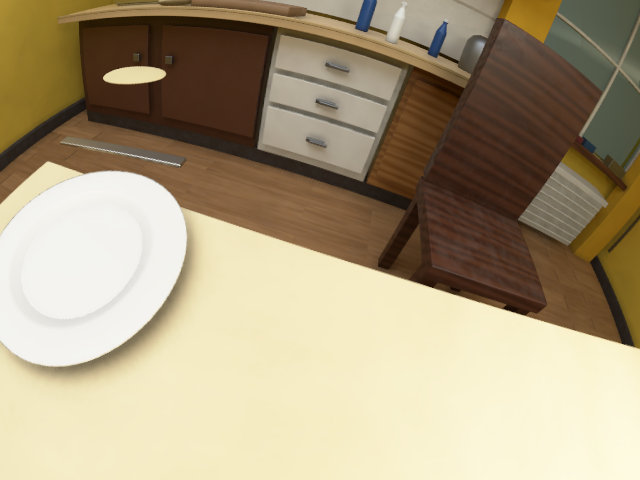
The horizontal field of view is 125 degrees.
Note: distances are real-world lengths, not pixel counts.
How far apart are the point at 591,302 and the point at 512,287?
1.965 meters

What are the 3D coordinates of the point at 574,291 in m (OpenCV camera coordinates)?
(2.063, 0.418, 1.721)

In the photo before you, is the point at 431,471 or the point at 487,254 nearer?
the point at 431,471

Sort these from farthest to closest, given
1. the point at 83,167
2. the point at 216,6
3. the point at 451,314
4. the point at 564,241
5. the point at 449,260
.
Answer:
the point at 564,241, the point at 83,167, the point at 216,6, the point at 449,260, the point at 451,314

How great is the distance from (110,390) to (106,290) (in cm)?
9.7

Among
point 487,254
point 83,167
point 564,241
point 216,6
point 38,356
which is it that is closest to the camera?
point 38,356

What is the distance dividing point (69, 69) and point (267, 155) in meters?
1.940

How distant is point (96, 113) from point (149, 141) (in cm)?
64.8

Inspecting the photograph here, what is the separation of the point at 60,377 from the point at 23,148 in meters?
2.399

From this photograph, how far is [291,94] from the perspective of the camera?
1.370m

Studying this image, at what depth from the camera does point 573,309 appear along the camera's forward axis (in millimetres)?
1571

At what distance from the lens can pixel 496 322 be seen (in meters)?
0.322

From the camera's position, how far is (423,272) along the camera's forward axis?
80.5cm

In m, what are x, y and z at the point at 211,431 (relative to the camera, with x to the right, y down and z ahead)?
(-0.083, 0.147, 0.181)

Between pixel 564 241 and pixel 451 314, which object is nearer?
pixel 451 314

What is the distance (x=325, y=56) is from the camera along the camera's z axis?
3.939 ft

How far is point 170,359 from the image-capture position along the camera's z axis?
0.210 m

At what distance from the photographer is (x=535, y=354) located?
298 millimetres

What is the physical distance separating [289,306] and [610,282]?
3.289 meters

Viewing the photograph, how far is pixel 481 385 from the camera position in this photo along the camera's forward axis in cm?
25.7

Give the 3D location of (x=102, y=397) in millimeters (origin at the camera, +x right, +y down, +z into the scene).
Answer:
(-177, 128, 168)

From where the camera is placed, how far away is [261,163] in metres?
1.749

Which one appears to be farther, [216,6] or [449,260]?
[216,6]
